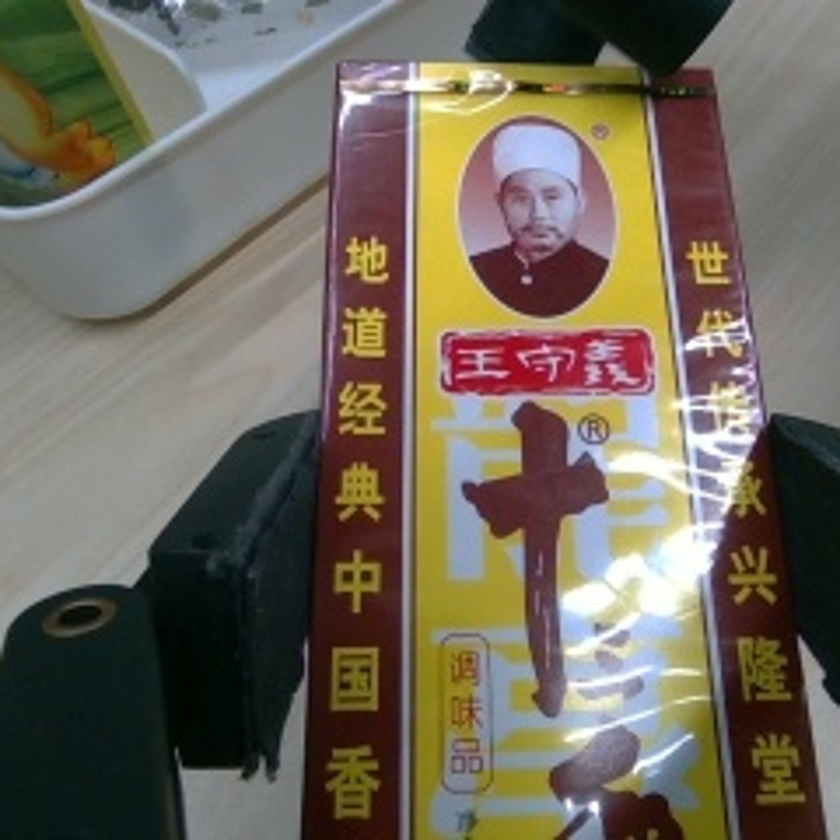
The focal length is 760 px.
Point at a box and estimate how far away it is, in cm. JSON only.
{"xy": [558, 687], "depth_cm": 7.6}
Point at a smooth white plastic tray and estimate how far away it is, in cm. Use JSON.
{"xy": [99, 250], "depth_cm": 19.4}
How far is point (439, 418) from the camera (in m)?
0.09
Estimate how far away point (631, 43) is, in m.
0.10
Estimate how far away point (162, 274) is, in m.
0.22
